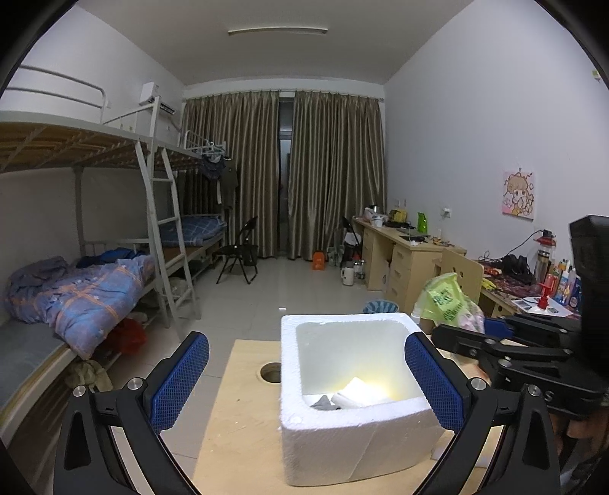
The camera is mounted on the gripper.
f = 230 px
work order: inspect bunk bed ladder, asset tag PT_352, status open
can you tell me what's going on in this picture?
a gripper with blue pads is held over a wooden surface with a white foam box on it, in a dorm-like room with bunk beds, desks and long curtains.
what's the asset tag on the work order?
the asset tag is PT_352.
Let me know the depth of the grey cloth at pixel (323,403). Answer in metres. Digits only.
0.29
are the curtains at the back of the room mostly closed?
yes, mostly closed
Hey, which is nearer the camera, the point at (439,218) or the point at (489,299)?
point at (489,299)
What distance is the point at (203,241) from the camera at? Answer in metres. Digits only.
2.66
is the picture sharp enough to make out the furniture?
yes, it's fairly clear
